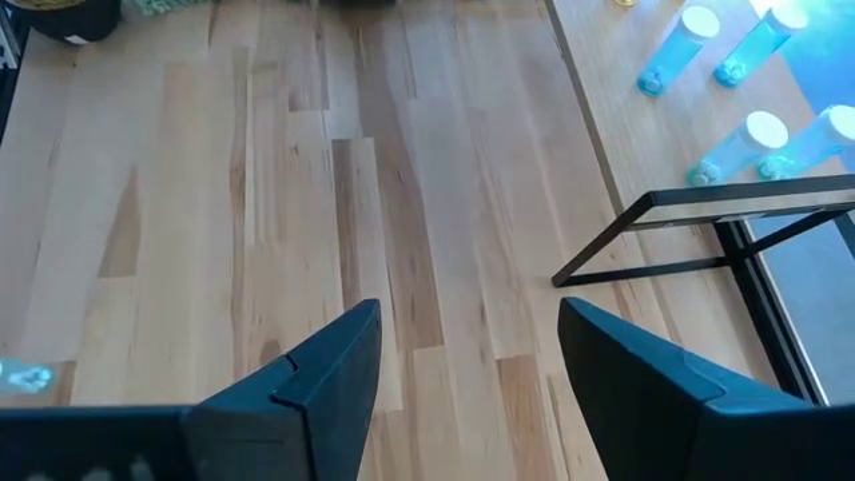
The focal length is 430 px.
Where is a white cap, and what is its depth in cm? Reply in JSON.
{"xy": [699, 26], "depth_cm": 28.6}
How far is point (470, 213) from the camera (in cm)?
44.8
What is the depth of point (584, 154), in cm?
49.2
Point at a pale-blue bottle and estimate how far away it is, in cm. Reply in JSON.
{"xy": [764, 34], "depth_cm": 31.1}
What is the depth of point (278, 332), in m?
0.382
